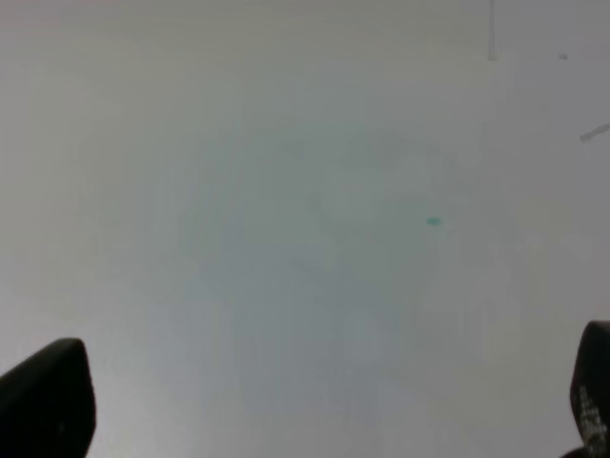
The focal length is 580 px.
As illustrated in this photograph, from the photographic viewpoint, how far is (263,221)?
42.6 cm

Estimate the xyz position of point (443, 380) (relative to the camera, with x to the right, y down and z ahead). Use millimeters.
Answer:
(87, 95, 363)

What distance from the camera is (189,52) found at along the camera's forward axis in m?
0.520

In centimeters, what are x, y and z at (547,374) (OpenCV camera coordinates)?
(15.1, 9.2, 36.4)

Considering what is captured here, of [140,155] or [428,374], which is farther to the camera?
[140,155]

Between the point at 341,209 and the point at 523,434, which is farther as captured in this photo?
the point at 341,209

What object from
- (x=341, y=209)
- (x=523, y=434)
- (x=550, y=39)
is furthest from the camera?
(x=550, y=39)

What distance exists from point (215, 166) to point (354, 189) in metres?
0.109

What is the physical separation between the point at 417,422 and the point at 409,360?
38mm

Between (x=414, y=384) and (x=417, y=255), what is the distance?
3.61 inches

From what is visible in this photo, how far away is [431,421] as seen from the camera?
35.0 cm

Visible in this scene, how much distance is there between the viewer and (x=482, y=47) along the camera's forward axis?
1.702 feet

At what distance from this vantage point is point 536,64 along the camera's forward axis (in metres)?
0.506

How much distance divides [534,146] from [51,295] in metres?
0.373

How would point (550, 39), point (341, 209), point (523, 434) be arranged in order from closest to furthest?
point (523, 434) → point (341, 209) → point (550, 39)

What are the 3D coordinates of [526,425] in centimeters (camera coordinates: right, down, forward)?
(13.2, 11.8, 34.8)

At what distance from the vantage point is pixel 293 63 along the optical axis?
0.511 metres

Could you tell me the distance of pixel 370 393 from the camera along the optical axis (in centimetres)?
35.9

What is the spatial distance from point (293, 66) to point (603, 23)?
0.288m

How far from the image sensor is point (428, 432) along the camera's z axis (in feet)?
1.137

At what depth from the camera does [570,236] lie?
416 millimetres

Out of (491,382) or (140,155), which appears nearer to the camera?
(491,382)

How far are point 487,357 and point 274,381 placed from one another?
0.135m
